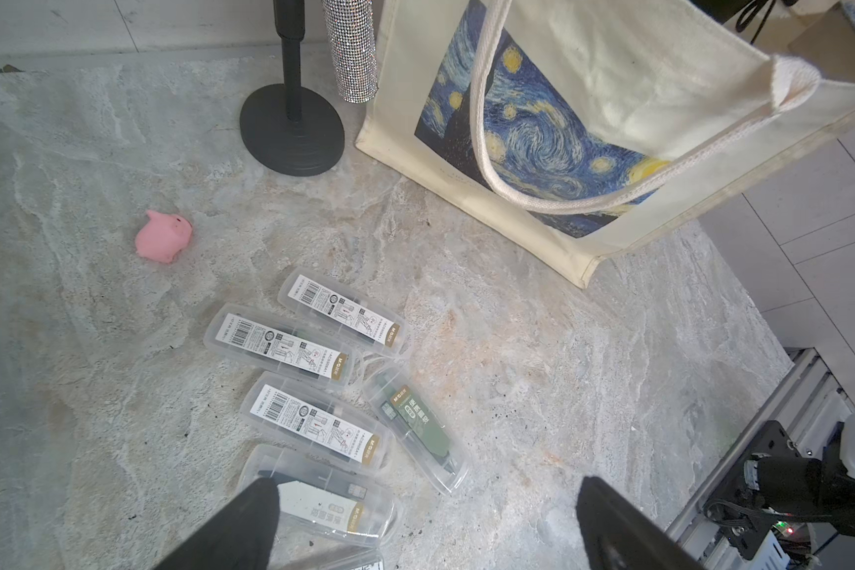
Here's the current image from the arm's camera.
### In image terms, is the pink toy pig near (163, 238) left of the end effector? Reply YES or NO.
YES

### How far is the canvas bag near (620, 81) from the fingertips, broken down into sideways, up-down and forward-back? No need to be exact.
124 millimeters right / 109 millimeters up / 190 millimeters forward

### my fingertips and the black stand near (291, 125): how far apart? No need to be exact.
394 millimeters

### How much do I need to move up or down, in my own frame, to center the gripper on the pink toy pig near (163, 238)? No need to be exact.
3 millimeters up

### Robot, how far forward along the gripper's axis is the pink toy pig near (163, 238) from your fingertips? No need to be exact.
218 millimeters

